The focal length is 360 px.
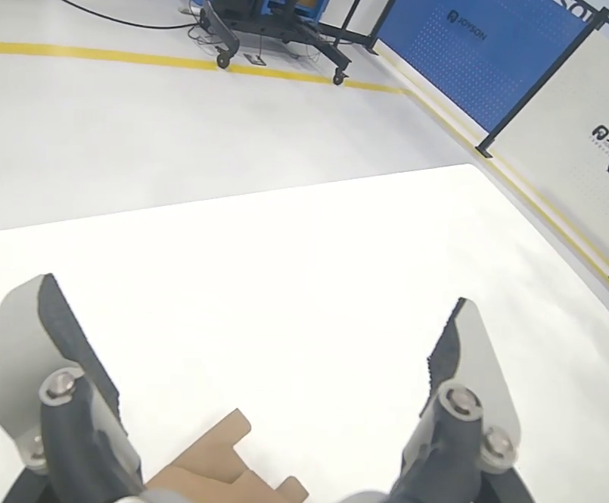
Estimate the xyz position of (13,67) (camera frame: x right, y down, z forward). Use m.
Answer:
(-1.047, -0.671, 1.222)

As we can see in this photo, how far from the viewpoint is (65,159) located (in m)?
1.063

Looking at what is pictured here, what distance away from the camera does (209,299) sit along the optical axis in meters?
0.314

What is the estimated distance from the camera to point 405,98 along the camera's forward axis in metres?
3.262

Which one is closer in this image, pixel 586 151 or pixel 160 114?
pixel 160 114

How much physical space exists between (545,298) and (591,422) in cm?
22.5

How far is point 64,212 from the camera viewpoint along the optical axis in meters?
0.941

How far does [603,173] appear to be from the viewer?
271.1cm

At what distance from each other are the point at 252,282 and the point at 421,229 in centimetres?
33.9

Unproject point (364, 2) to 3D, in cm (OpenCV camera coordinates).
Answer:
(51.6, -215.5, 332.2)

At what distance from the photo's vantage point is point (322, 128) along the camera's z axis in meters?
2.120

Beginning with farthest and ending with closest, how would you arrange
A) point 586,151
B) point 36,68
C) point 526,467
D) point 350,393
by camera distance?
point 586,151
point 36,68
point 526,467
point 350,393

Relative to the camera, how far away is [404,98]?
324.3 centimetres

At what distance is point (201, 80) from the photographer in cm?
182.3

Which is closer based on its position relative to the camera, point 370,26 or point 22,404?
point 22,404

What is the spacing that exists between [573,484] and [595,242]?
10.148 ft

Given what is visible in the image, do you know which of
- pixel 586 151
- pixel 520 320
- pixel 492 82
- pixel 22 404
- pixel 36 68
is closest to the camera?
pixel 22 404

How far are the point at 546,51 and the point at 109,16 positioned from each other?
2.916m

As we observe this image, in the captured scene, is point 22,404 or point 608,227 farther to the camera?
point 608,227

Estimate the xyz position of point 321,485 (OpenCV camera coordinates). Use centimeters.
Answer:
(1.4, 17.6, 25.8)

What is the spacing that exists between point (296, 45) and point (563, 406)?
3.046 meters

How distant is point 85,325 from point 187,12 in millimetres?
2674

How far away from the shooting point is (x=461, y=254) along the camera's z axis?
607 mm
